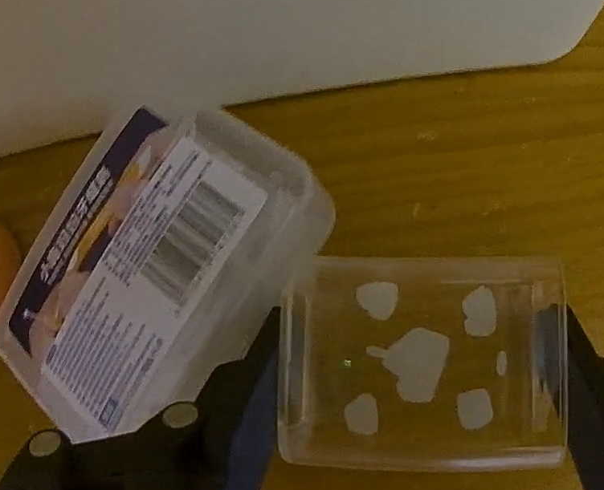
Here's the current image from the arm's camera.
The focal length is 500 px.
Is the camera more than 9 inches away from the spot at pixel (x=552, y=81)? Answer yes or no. no
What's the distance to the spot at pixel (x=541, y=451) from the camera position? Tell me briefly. Close to 3.3 inches.
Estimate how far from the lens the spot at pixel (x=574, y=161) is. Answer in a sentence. Its depth is about 4.8 inches.
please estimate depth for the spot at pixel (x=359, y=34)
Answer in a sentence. The camera is 4.4 inches from the spot at pixel (x=359, y=34).
